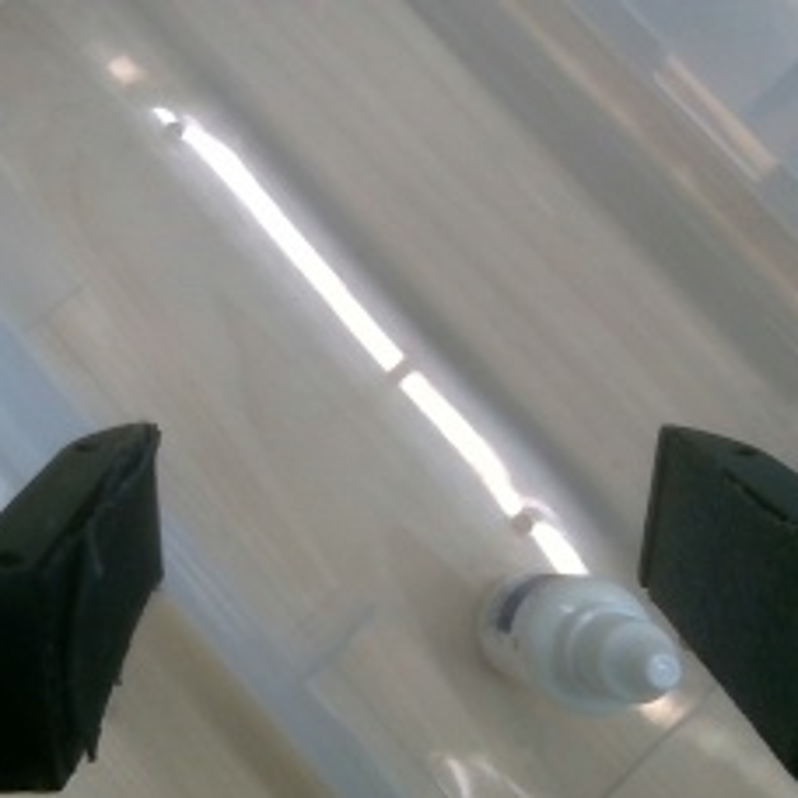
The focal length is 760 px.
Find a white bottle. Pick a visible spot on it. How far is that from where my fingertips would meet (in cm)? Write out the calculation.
Where the fingertips would meet: pixel (391, 463), depth ≈ 11.2 cm
White bottle: pixel (572, 638), depth ≈ 18.2 cm
Forward = object depth - fingertip depth = 18.2 - 11.2 = 7.0 cm
Right of the fingertips ≈ 4.9 cm
Down from the fingertips ≈ 4.6 cm
Total distance = √(forward² + right² + down²) = √(7.0² + 4.9² + 4.6²) = 9.7 cm
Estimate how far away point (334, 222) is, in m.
0.241
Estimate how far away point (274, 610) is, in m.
0.221
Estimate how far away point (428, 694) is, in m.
0.220
